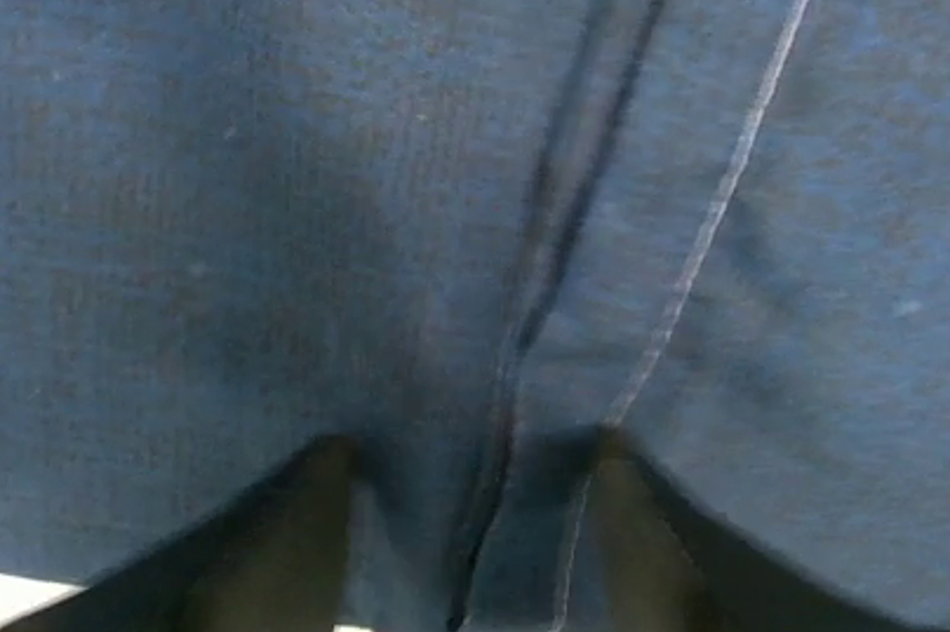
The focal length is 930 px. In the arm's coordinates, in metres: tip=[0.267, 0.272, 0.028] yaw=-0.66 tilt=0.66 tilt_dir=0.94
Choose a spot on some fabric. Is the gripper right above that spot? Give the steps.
Fabric: at (222, 113)
Where the gripper would land: (472, 450)
Gap right in the picture: about -0.027 m
Gap up in the picture: about 0.053 m
Picture right, in the arm's axes = (cos(yaw), sin(yaw)) = (cos(-0.66), sin(-0.66)) = (0.790, -0.613)
Picture up, in the arm's axes = (-sin(yaw), cos(yaw)) = (0.613, 0.790)
Move = gap right * picture right + gap up * picture up = -0.027 * (0.790, -0.613) + 0.053 * (0.613, 0.790) = (0.011, 0.058) m
New position = tip + move = (0.267, 0.272) + (0.011, 0.058) = (0.278, 0.330) m
Length of the move = sqrt(0.011^2 + 0.058^2) = 0.059 m
Lined up (within 0.02 m)? 0.059 >= 0.02, so no
